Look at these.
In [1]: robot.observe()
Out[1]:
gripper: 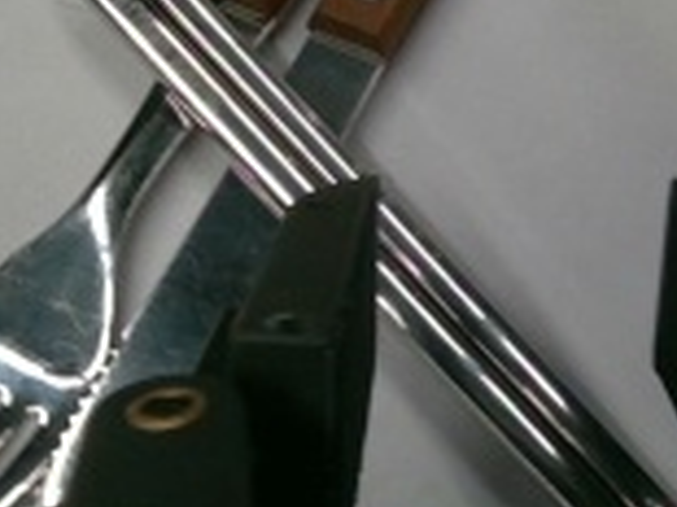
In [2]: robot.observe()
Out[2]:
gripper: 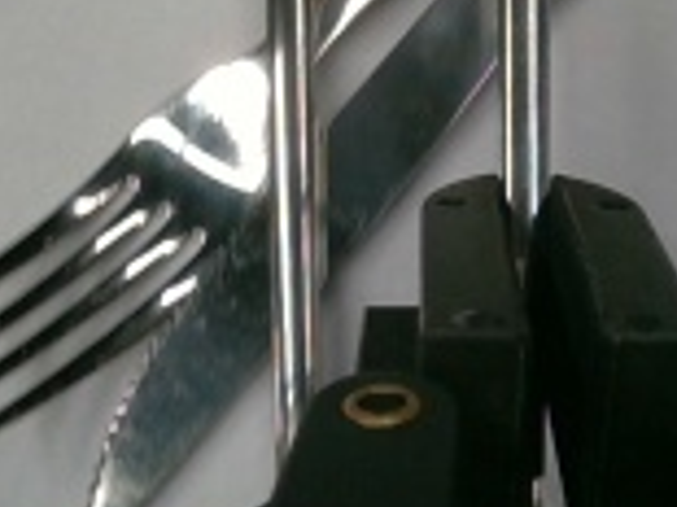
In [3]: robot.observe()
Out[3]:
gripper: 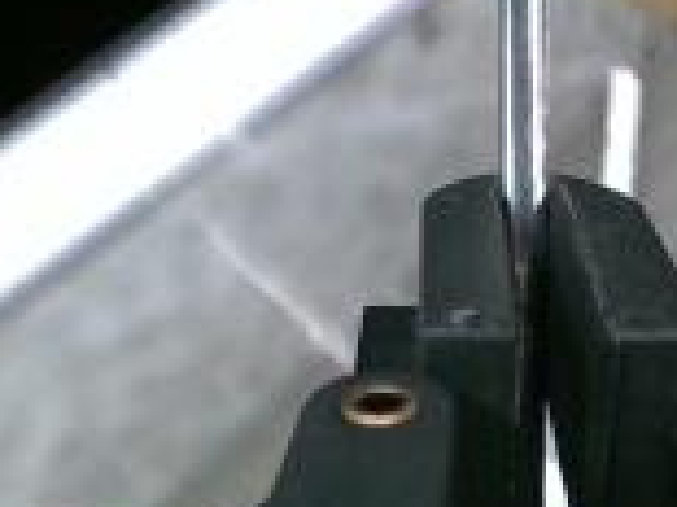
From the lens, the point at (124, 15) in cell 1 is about 15.0 cm away.
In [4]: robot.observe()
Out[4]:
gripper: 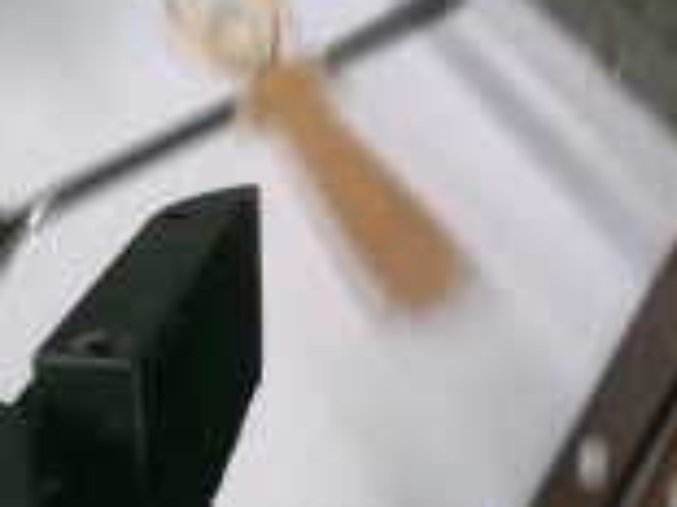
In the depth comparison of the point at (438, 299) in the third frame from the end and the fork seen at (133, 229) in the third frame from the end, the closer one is the point at (438, 299) in the third frame from the end.
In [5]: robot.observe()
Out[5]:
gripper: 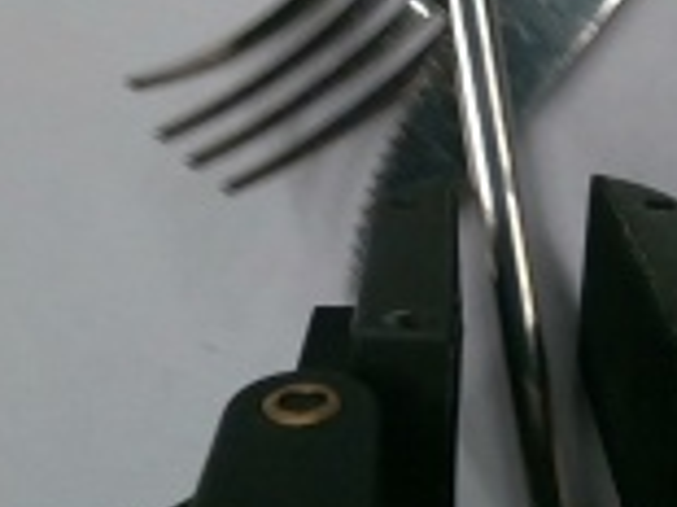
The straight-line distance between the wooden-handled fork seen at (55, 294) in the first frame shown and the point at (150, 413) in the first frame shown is 7.5 cm.
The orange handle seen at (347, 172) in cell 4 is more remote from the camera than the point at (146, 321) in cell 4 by 15.5 cm.
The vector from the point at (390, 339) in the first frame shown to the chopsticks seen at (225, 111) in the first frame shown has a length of 4.1 cm.
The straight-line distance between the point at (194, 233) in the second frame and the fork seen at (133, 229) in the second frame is 0.9 cm.
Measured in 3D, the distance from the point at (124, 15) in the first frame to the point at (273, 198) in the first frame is 4.2 cm.
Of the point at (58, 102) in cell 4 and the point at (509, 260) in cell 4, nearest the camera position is the point at (509, 260) in cell 4.
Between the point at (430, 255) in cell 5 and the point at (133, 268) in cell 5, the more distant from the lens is the point at (133, 268) in cell 5.
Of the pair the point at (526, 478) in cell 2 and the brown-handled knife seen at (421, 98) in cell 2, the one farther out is the brown-handled knife seen at (421, 98) in cell 2.
